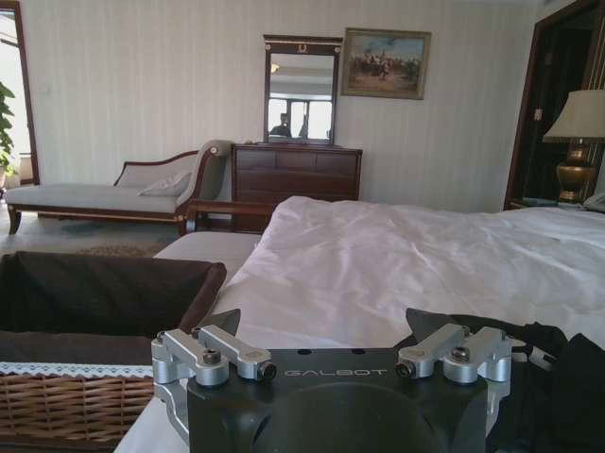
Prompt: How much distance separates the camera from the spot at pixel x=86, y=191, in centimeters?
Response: The camera is 315.2 centimeters from the spot at pixel x=86, y=191.

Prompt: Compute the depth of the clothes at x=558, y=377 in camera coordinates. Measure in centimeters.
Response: Looks like 41.7 centimeters.

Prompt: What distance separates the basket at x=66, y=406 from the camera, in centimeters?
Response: It's roughly 44.1 centimeters from the lens.

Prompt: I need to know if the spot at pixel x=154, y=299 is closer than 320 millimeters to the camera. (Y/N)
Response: N

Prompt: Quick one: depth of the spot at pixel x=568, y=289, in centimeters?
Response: It's about 81.2 centimeters away.

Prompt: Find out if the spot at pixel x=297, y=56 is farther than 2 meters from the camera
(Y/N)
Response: Y

